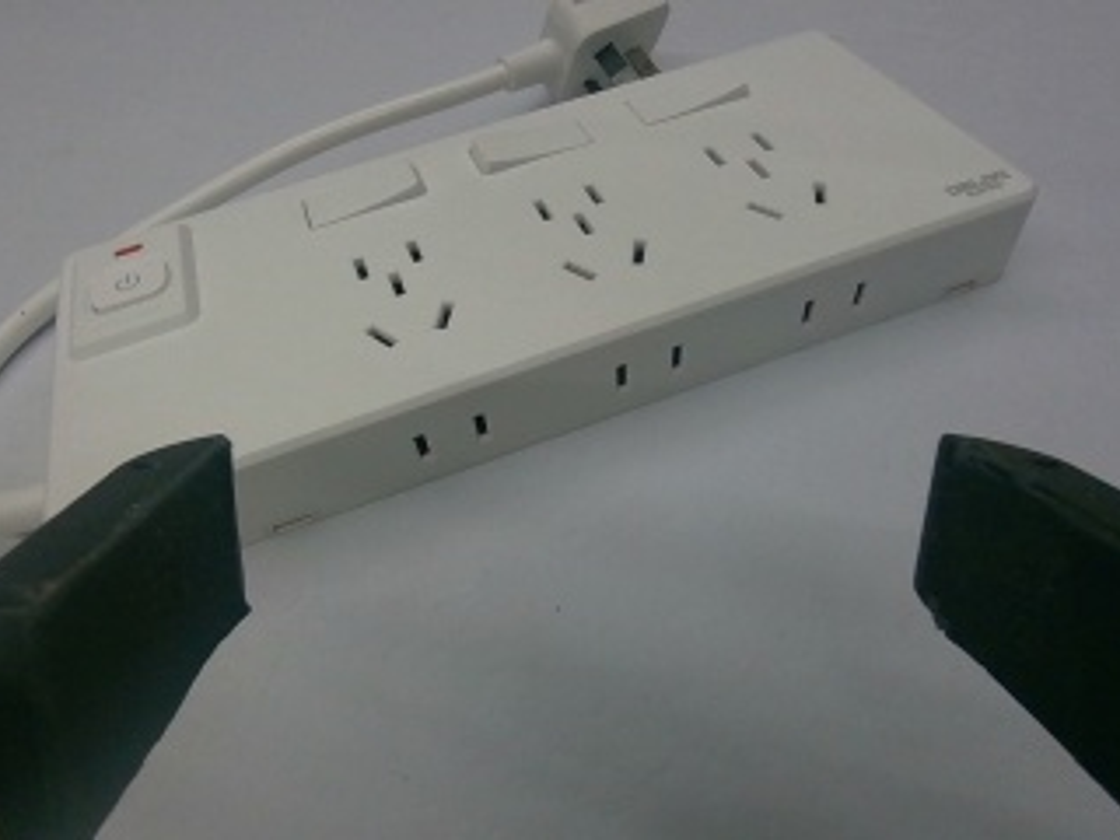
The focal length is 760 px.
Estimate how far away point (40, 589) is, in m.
0.062
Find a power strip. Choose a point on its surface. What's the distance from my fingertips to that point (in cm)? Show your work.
Where the fingertips would meet: at (566, 463), depth ≈ 11.2 cm
Power strip: at (411, 313), depth ≈ 16.1 cm
Ahead = object depth - fingertip depth = 16.1 - 11.2 = 4.9 cm
Right of the fingertips ≈ -2.9 cm
Down from the fingertips ≈ -2.9 cm
Straight-line distance = sqrt(ahead^2 + right^2 + down^2) = sqrt(4.9^2 + (-2.9)^2 + (-2.9)^2) = 6.4 cm
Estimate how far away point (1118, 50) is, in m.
0.229
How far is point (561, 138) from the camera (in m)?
0.192
